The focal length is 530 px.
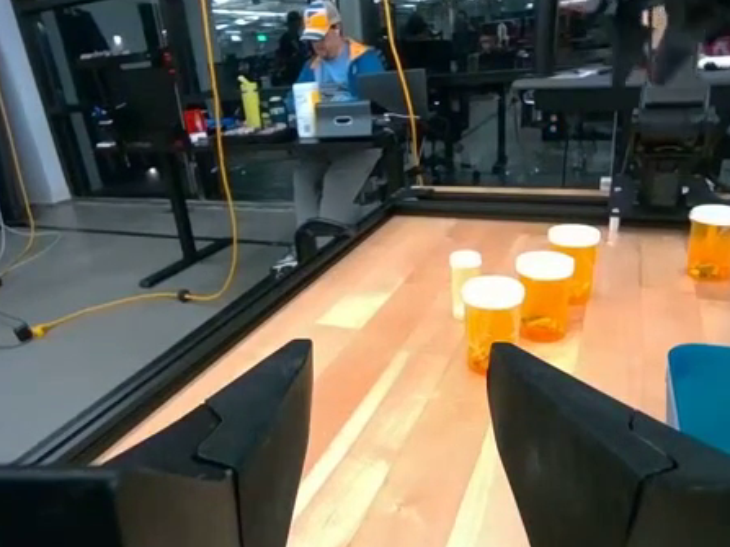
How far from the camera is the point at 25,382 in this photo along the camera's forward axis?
2.093 metres

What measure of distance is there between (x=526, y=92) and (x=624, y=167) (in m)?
0.427

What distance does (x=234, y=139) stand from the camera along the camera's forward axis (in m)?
2.241

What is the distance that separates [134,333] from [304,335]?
86.04 inches

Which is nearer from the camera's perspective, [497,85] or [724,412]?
[724,412]

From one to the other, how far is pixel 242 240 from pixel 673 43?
3172mm

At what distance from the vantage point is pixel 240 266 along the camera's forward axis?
305.1 centimetres

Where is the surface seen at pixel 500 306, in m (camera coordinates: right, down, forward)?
(0.096, 0.023, 0.378)

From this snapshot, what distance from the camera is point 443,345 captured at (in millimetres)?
451

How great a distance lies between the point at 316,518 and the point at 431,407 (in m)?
0.119

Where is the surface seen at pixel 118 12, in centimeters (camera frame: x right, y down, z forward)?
(-171.3, -181.4, 361.9)

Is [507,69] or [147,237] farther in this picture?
[147,237]

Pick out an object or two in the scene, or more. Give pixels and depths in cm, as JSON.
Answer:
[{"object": "seated person", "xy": [335, 69], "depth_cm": 245.9}]

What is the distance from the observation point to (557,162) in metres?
3.103

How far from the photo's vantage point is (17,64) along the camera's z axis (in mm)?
3946

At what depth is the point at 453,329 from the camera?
47.7 cm

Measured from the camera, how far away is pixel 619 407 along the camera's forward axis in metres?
0.076

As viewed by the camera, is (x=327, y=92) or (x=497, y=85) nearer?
(x=327, y=92)
